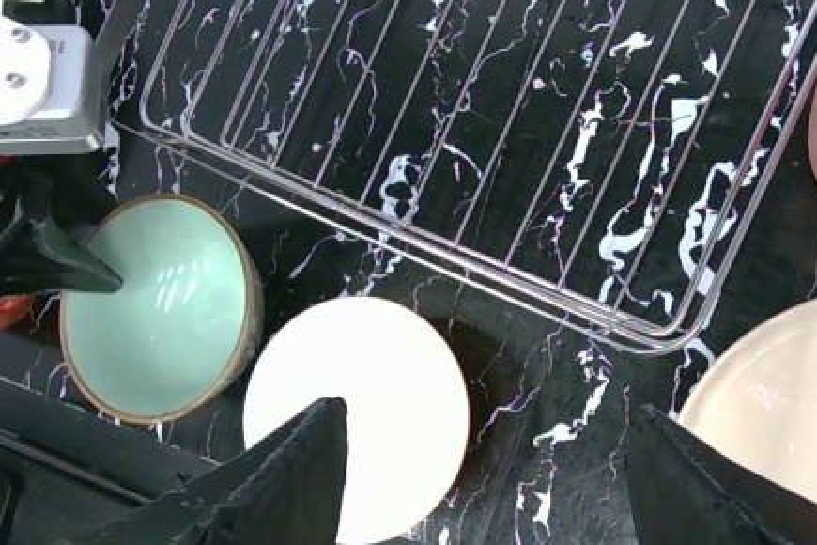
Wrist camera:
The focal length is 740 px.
Is the mint green bowl at (153, 348) within 16cm of the gripper's fingertips by straight-line distance? Answer yes or no.
No
Where is the white plate at (365, 352) relative to the mint green bowl at (153, 348) in the image, left or right?
Right
